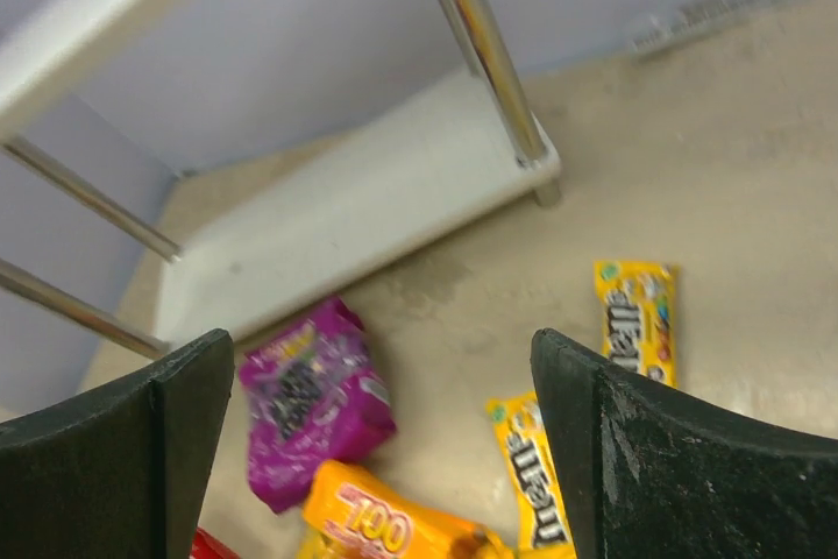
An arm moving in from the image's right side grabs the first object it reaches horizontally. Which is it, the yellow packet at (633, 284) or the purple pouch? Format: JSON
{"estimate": "the yellow packet"}
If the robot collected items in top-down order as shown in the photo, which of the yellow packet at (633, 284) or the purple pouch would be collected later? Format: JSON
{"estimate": "the purple pouch"}
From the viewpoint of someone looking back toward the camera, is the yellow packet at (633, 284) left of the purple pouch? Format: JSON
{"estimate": "yes"}
